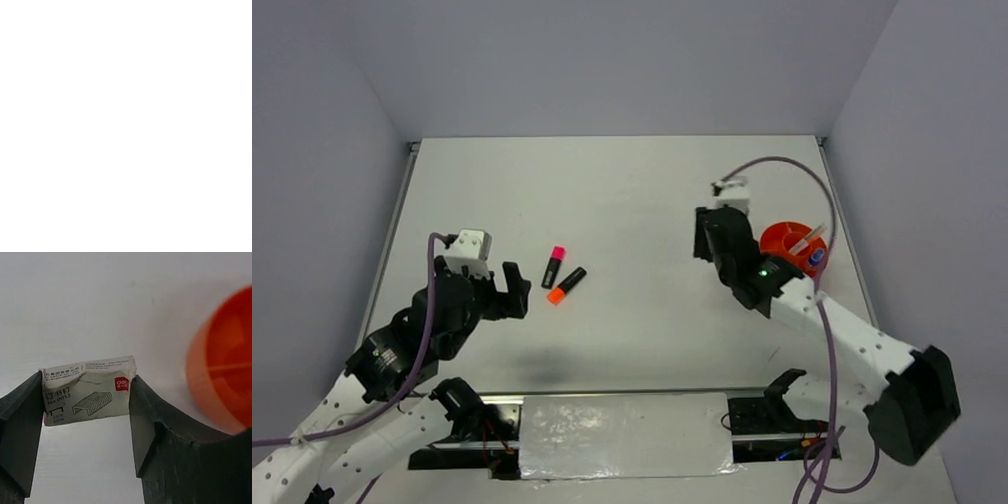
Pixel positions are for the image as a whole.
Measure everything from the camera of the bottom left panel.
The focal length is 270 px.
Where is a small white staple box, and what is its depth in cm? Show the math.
Pixel: (87, 390)
Edges: (85, 361), (93, 419)
Size in pixels = √((93 − 85)² + (419 − 361)²) = 59 px
True size ≈ 3.1 cm
Depth = focal length × true size ÷ size in pixels = 270 × 3.1 ÷ 59 = 14.2 cm
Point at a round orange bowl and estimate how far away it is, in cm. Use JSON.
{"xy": [235, 376], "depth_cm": 26.1}
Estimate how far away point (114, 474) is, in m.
0.298
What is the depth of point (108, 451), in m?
0.304
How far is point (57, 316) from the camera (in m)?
0.349
